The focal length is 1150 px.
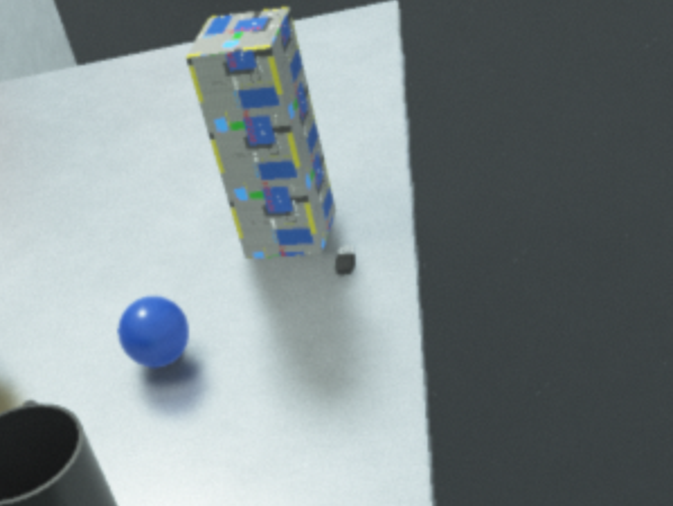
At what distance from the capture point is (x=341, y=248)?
975 millimetres

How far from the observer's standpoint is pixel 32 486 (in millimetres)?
777

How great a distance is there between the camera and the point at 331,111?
1.188m

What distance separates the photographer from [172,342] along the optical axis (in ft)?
2.863

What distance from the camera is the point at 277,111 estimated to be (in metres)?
0.907

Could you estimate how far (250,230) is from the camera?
0.982 metres

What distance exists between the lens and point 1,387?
919mm

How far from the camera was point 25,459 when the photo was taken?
0.765 m
